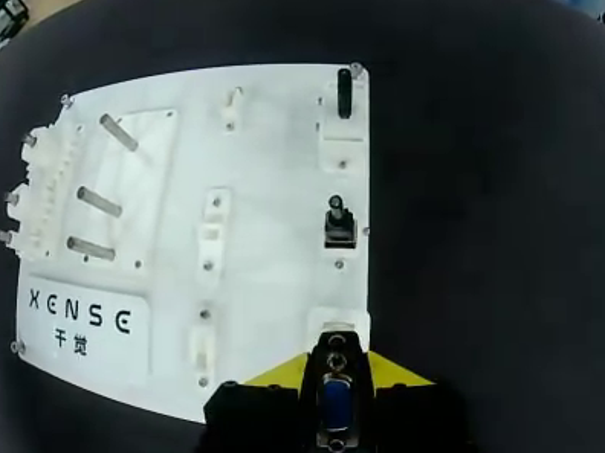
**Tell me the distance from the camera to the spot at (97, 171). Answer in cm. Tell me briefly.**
About 22.0 cm from the camera.

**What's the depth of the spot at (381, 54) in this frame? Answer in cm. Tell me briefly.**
23.1 cm or so.

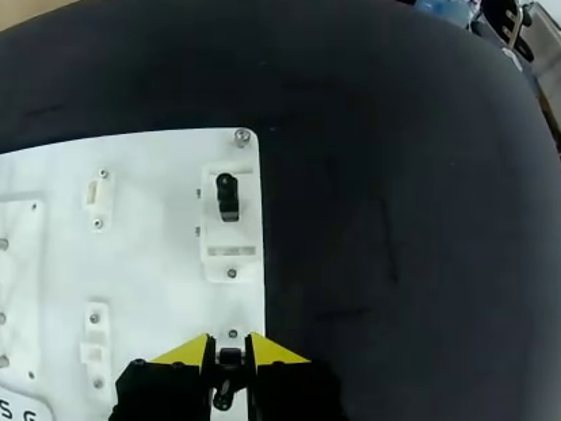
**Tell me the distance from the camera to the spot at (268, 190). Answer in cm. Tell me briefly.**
About 17.0 cm from the camera.

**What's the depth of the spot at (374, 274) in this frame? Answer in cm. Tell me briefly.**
16.5 cm or so.

